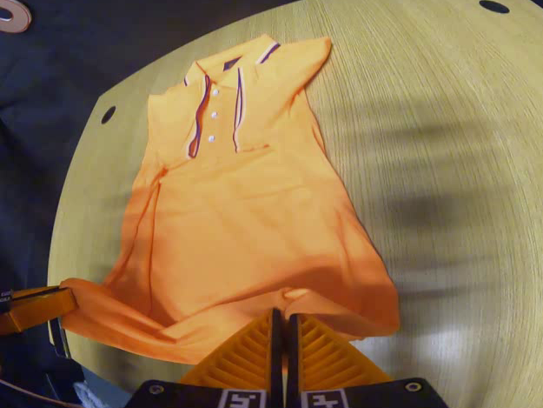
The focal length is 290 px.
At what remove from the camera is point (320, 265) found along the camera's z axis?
21.6cm

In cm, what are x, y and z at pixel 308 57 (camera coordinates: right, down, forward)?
(4.5, -20.6, 30.2)

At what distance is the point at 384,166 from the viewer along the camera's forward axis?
0.229m

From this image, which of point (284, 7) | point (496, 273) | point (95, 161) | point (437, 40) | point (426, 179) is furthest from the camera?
point (95, 161)

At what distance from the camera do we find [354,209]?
8.82 inches

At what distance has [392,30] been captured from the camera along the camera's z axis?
28.3 cm

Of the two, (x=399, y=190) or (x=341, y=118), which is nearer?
(x=399, y=190)

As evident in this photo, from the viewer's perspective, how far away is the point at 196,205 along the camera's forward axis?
29.3cm

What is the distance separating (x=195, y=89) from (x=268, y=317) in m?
0.381

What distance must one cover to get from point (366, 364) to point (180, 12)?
2.130 feet

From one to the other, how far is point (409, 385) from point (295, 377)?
0.040m

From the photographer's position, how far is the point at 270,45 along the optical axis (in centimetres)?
35.0

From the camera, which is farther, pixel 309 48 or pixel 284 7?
pixel 284 7

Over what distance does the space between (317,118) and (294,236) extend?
0.142 metres

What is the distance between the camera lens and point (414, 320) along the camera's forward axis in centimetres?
17.4

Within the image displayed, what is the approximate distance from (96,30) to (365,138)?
63.7 centimetres

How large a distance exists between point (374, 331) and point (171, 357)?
0.543ft

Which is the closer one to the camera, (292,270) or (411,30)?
(292,270)

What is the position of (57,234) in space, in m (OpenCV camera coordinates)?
(-0.454, 0.076, 0.461)

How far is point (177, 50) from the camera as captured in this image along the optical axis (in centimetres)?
52.2

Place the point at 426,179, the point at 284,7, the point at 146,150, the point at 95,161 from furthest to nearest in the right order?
the point at 95,161 > the point at 284,7 > the point at 146,150 > the point at 426,179

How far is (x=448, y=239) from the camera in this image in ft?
0.605

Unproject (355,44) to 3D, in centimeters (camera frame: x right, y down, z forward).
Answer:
(10.9, -23.6, 29.8)
